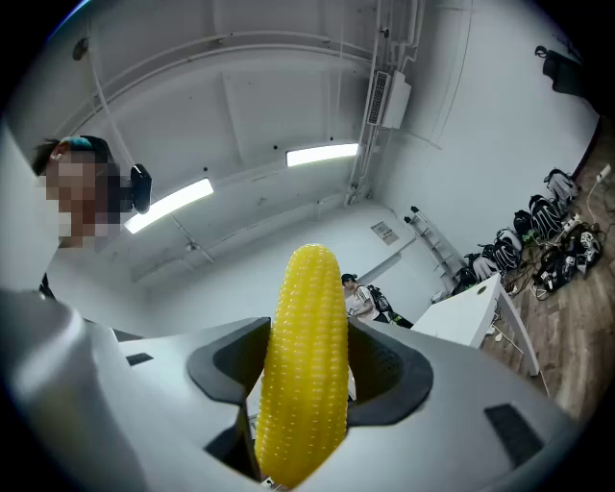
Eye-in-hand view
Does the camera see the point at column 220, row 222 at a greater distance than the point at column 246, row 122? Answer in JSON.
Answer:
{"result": true}
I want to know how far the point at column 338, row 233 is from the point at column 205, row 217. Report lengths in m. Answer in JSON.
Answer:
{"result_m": 2.63}
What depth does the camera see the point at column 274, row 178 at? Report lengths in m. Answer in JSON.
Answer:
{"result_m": 2.44}
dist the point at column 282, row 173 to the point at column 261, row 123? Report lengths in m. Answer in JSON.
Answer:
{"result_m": 0.91}
